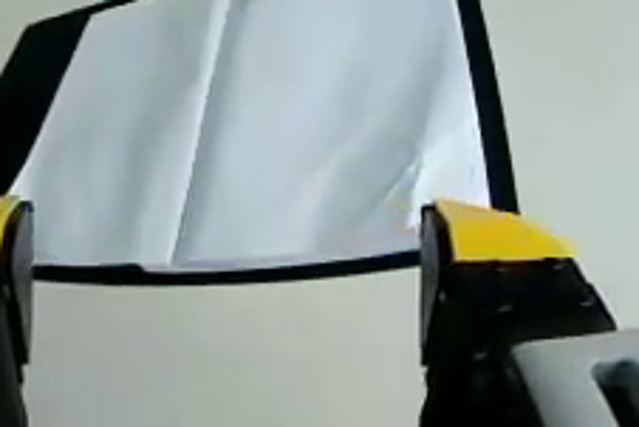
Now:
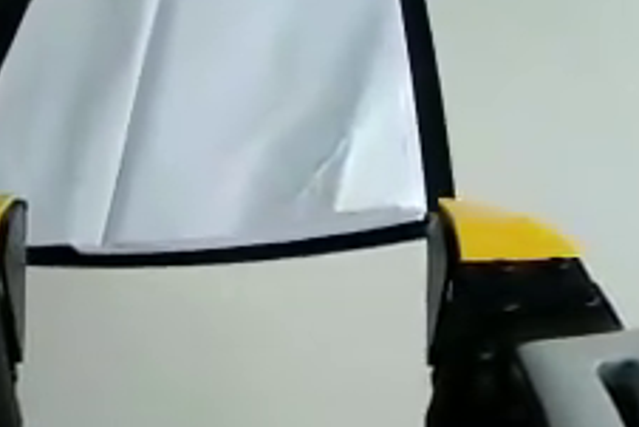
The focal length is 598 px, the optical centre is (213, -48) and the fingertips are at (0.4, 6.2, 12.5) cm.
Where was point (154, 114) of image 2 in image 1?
[221, 139]
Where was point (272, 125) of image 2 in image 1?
[342, 150]
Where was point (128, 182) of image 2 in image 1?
[198, 204]
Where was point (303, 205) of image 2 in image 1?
[375, 225]
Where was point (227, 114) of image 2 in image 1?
[296, 139]
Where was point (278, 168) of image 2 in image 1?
[349, 191]
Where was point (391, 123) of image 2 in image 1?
[459, 149]
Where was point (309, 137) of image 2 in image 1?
[379, 161]
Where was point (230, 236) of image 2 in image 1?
[301, 254]
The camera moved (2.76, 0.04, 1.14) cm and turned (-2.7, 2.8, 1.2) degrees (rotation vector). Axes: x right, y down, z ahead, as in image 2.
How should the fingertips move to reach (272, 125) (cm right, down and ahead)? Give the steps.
In image 1: (342, 150)
Lens distortion: too large to triangulate
Estimated depth: about 33.2 cm
Right of the camera: about 3.4 cm
Down from the camera: about 10.0 cm
From the fingertips = (right, down, depth) - fingertips = (3.4, 10.0, 33.2) - (0.4, 6.2, 12.5) = (3.0, 3.8, 20.7) cm
Would closing now pinch that exact spot? no
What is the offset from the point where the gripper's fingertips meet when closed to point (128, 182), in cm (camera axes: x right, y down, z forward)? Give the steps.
In image 1: (198, 204)
Lens distortion: too large to triangulate
Estimated depth: about 34.8 cm
Right of the camera: about -5.3 cm
Down from the camera: about 14.2 cm
From the fingertips = (right, down, depth) - fingertips = (-5.3, 14.2, 34.8) - (0.4, 6.2, 12.5) = (-5.7, 8.0, 22.3) cm
Would closing now pinch that exact spot? no
